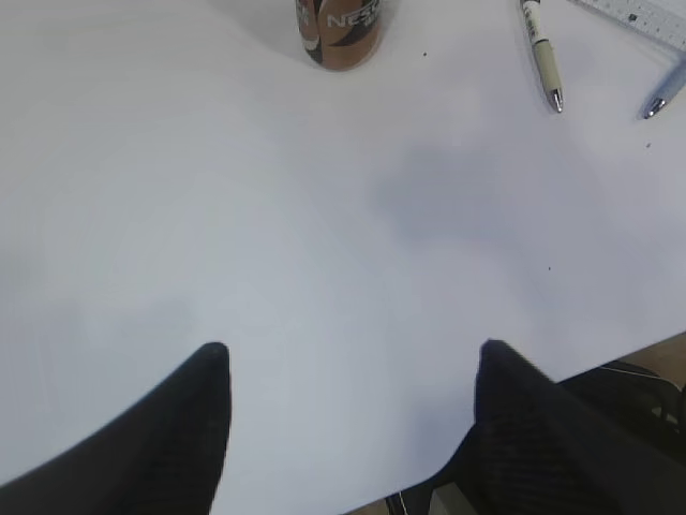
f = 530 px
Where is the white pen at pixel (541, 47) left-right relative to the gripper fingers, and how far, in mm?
140 mm right
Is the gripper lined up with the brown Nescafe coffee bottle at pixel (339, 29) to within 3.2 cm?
no
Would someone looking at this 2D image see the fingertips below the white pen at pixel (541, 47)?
yes
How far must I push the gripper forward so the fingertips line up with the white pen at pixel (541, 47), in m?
about 0.311 m
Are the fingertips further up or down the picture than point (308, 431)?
up
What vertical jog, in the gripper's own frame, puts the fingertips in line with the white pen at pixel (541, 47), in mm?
64 mm up
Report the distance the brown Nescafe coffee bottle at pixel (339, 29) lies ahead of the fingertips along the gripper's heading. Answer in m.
about 0.259 m
